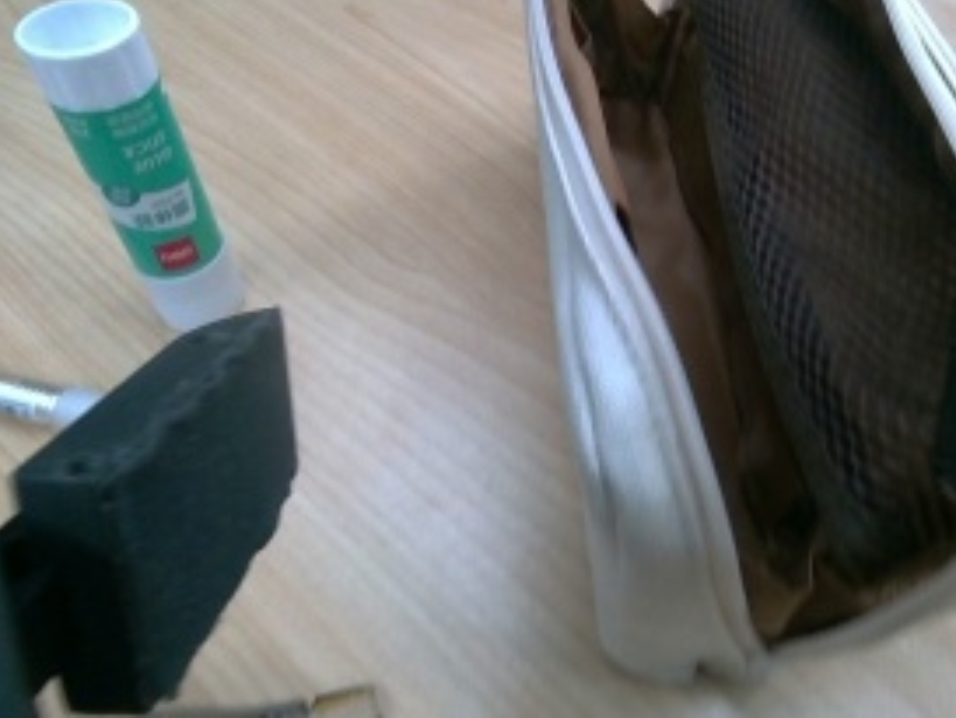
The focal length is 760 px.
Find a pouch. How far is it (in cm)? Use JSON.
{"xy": [793, 211], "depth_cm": 17.0}
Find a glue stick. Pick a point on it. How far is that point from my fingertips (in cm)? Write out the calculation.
Where the fingertips would meet: pixel (611, 341), depth ≈ 11.2 cm
Glue stick: pixel (82, 40), depth ≈ 16.6 cm
Ahead = object depth - fingertip depth = 16.6 - 11.2 = 5.4 cm
Right of the fingertips ≈ -11.2 cm
Down from the fingertips ≈ -6.3 cm
Straight-line distance = √(ahead² + right² + down²) = √(5.4² + (-11.2)² + (-6.3)²) = 13.9 cm
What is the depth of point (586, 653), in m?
0.177
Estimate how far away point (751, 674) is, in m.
0.165
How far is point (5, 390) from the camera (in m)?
0.205
